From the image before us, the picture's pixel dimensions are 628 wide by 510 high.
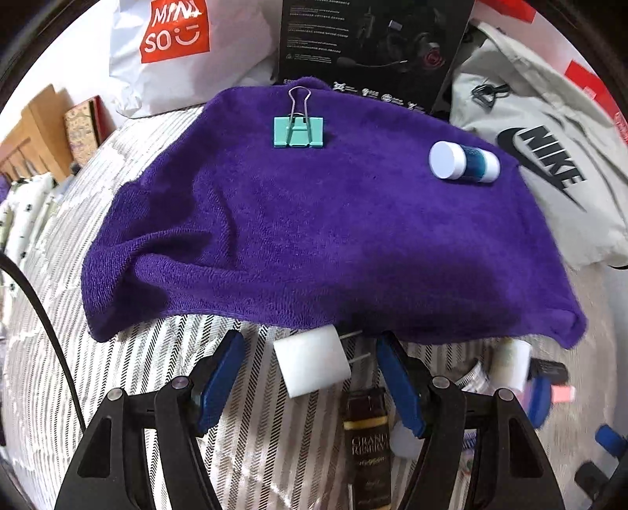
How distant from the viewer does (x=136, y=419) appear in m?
0.057

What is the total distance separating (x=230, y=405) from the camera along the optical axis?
10.4 cm

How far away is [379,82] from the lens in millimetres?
222

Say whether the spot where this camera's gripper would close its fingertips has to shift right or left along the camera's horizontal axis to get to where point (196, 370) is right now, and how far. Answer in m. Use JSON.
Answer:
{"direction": "left", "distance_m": 0.043}

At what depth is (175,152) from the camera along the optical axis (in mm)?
134

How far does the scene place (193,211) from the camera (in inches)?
5.59

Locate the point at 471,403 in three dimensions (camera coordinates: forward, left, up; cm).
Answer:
(6.4, -5.8, -4.8)

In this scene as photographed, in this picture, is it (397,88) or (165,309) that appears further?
(397,88)

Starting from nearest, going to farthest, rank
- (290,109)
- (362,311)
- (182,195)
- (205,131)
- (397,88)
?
(362,311), (182,195), (205,131), (290,109), (397,88)

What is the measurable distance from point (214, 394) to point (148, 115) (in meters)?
0.343

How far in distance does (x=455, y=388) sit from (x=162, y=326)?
0.480 feet

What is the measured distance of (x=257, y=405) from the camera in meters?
0.106

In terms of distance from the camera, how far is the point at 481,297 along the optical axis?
0.453ft

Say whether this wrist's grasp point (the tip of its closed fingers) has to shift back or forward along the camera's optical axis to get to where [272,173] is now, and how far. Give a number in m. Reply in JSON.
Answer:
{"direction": "forward", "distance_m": 0.037}

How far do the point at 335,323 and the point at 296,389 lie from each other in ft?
0.113

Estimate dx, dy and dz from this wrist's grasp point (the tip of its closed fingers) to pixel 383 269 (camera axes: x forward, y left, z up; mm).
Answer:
(10, -44, 36)

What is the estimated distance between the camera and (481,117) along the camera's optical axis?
196 millimetres

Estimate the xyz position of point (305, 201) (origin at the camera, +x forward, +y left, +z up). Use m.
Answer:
(0.158, 0.003, 0.048)

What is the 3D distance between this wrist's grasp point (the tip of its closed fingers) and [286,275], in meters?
0.036

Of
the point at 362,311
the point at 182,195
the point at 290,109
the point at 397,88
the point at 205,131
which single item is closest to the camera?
the point at 362,311

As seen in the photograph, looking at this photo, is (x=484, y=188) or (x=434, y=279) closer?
(x=434, y=279)

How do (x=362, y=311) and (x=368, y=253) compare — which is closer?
(x=362, y=311)

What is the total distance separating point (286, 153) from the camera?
178 millimetres

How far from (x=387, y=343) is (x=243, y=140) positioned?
0.190 meters

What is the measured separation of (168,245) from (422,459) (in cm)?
13.9

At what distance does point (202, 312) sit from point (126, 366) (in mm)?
63

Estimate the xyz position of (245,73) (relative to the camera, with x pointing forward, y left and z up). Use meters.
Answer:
(0.209, 0.078, 0.241)
